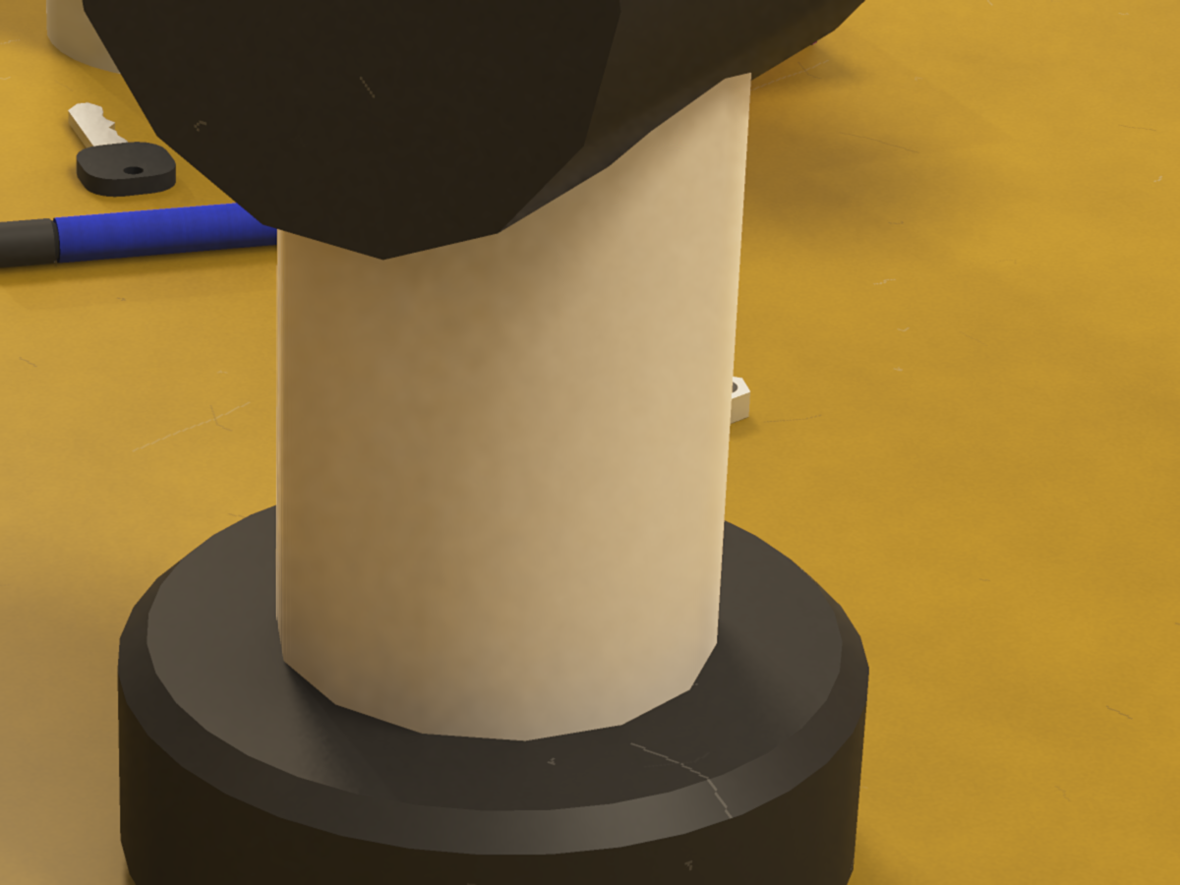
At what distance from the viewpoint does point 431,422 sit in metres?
0.48

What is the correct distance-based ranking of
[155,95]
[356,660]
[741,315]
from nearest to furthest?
[155,95]
[356,660]
[741,315]

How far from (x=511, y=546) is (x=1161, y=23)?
0.41 m

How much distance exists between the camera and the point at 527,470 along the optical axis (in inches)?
19.19

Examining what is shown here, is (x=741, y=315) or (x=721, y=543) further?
(x=741, y=315)

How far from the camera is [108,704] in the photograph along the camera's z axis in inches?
22.75

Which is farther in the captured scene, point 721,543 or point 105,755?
point 105,755

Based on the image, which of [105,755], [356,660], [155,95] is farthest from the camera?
[105,755]

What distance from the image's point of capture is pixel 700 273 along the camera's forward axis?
0.49m

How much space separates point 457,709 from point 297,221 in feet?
0.24

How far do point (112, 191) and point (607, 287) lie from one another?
289mm

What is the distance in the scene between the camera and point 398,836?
488mm

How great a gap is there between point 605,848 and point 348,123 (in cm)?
9.9

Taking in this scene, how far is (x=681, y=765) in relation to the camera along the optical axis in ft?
1.64

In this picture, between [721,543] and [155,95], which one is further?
[721,543]

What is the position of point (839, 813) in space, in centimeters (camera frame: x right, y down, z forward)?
(3.3, 5.0, 52.0)

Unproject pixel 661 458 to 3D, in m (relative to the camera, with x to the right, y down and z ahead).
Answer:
(0.009, 0.002, 0.496)

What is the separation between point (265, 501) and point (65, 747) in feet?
0.28

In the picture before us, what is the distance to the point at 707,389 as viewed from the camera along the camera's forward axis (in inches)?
19.65

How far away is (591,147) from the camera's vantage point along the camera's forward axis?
447 millimetres

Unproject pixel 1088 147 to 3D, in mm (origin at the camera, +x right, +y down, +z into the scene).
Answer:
(102, -60, 795)

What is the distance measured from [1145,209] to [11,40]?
0.801 ft

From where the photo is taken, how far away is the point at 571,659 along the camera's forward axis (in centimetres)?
50.2
